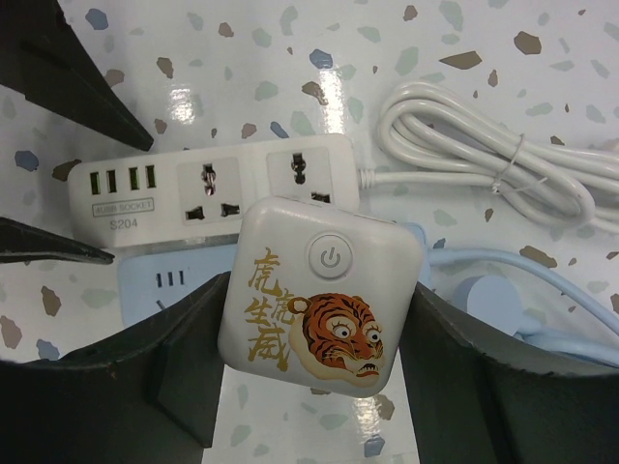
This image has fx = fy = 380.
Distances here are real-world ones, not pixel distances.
[INFO] the spot at pixel (346, 95) → the spot at pixel (299, 358) length: 180 millimeters
[INFO] more remote of the spot at pixel (348, 183) and the spot at pixel (353, 123): the spot at pixel (353, 123)
[INFO] lens-to-spot at pixel (346, 95) distance: 242 millimeters
[INFO] the spot at pixel (299, 358) z-depth: 117 millimeters
